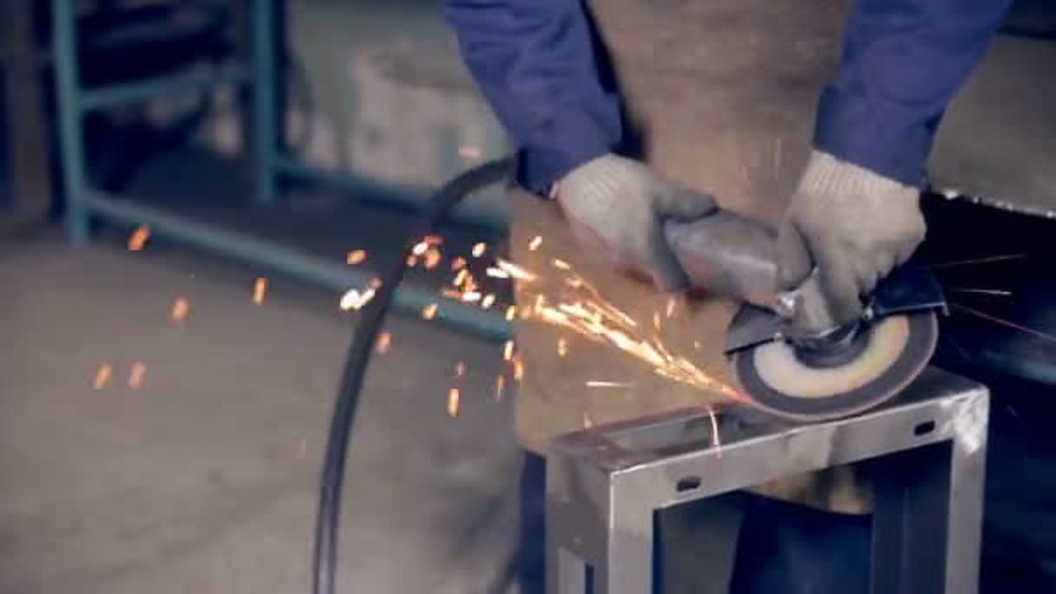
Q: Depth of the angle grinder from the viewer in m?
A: approximately 2.00 meters
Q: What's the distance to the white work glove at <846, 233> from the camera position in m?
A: approximately 1.97 meters
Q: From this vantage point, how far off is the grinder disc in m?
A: approximately 1.98 meters
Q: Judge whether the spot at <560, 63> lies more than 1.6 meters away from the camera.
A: yes
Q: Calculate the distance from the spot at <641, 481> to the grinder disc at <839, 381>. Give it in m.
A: approximately 0.20 meters
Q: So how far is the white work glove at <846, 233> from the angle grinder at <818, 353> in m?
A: approximately 0.10 meters
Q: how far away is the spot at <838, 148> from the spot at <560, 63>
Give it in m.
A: approximately 0.27 meters
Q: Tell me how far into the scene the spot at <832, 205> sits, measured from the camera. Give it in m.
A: approximately 1.97 meters
